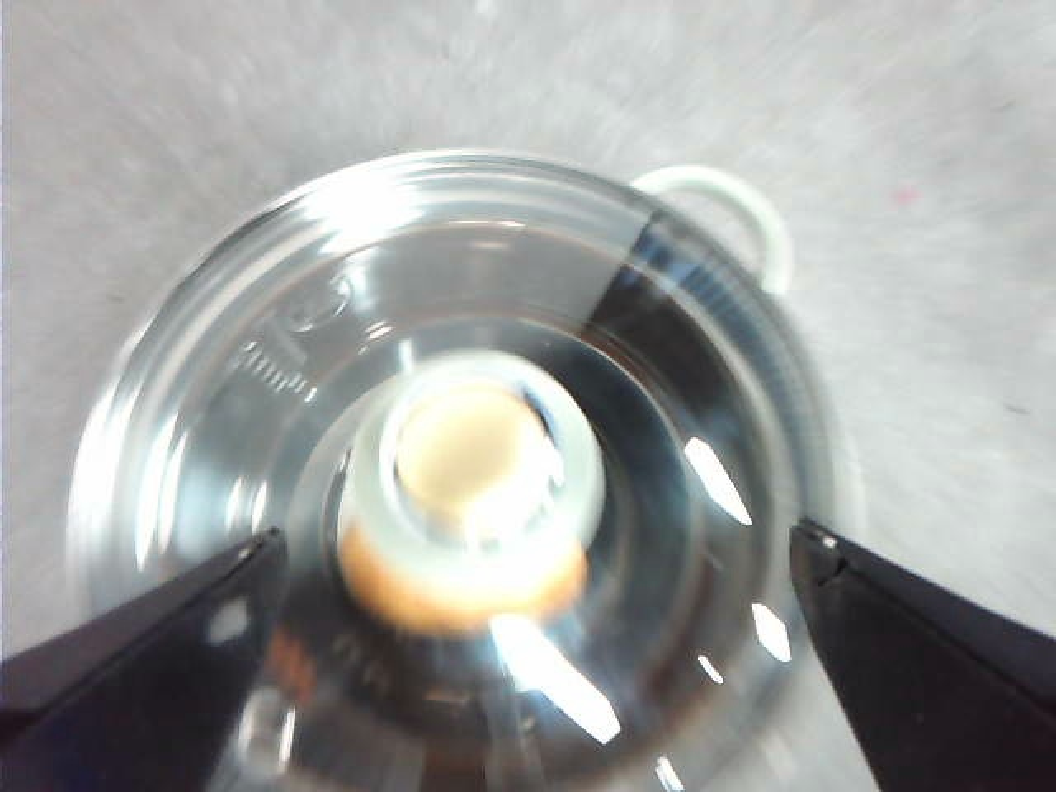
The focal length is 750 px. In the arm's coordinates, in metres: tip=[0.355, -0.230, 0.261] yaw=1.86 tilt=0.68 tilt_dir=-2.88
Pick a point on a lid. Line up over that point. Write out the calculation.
Lid: at (518, 413)
Where the gripper would land: (536, 584)
Error right in the image ~ -0.004 m
Error up in the image ~ 0.041 m
Image right, in the arm's axes = (cos(yaw), sin(yaw)) = (cos(1.86), sin(1.86)) = (-0.285, 0.958)
Image up, in the arm's axes = (-sin(yaw), cos(yaw)) = (-0.958, -0.285)
Move = error right * image right + error up * image up = -0.004 * (-0.285, 0.958) + 0.041 * (-0.958, -0.285) = (-0.038, -0.016) m
Target = tip + move = (0.355, -0.230) + (-0.038, -0.016) = (0.317, -0.246) m
Length of the move = sqrt((-0.038)**2 + (-0.016)**2) = 0.041 m
Lined up already (within 0.02 m)? 0.041 >= 0.02, so no
